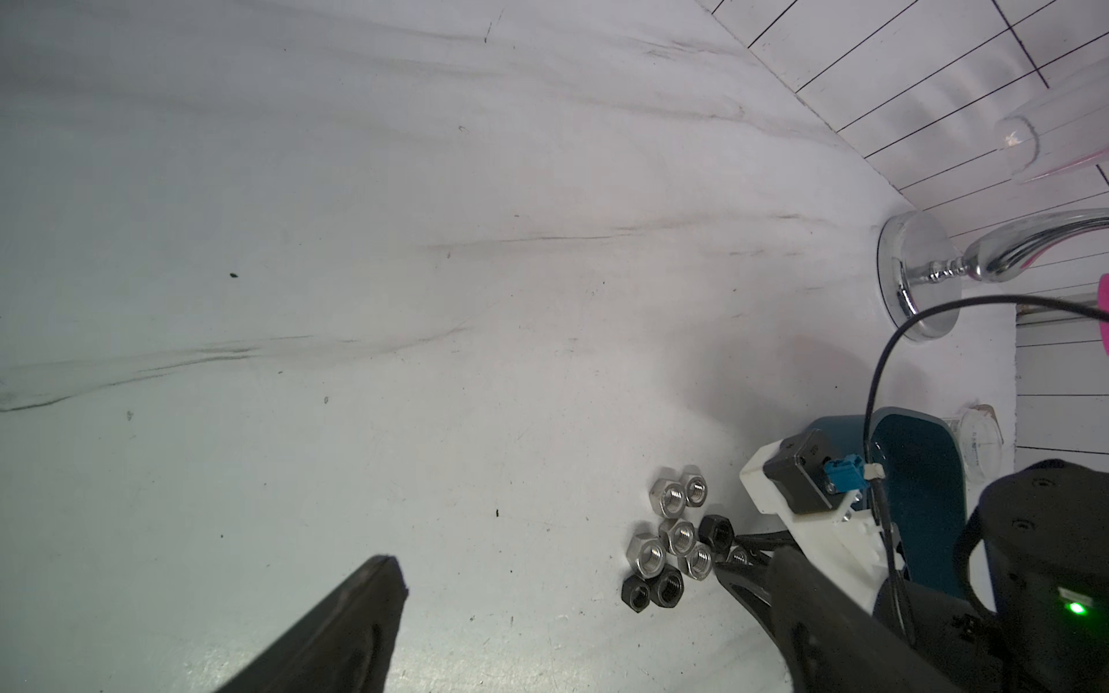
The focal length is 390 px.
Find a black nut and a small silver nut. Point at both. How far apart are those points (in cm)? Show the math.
Black nut: pixel (633, 593), depth ~ 25.9 cm
Small silver nut: pixel (644, 550), depth ~ 26.5 cm
Offset in the image plane ~ 2.6 cm
Depth offset = 26.5 - 25.9 = 0.6 cm
Distance = sqrt(offset in the image plane**2 + depth offset**2) = sqrt(2.6**2 + 0.6**2) = 2.7 cm
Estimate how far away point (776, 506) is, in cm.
23.4
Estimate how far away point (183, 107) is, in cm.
18.6
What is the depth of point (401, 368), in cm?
21.7
